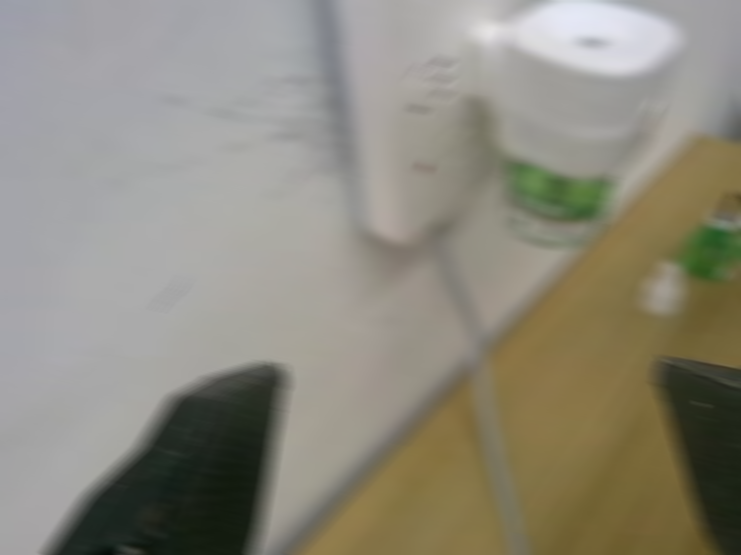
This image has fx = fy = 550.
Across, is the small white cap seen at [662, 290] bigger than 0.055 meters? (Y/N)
N.
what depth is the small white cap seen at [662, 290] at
0.441 meters.
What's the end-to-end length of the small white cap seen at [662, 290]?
0.046 meters.
